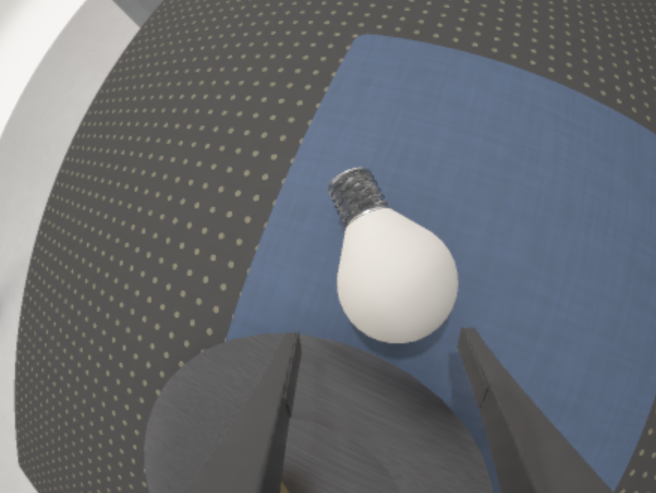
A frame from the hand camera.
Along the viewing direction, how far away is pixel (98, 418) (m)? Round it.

0.22

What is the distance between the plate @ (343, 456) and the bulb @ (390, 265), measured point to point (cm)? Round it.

12

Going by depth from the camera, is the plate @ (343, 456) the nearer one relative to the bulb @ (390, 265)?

no

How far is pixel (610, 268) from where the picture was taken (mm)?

150

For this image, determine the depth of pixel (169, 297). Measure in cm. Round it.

22

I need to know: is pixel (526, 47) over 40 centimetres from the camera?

no

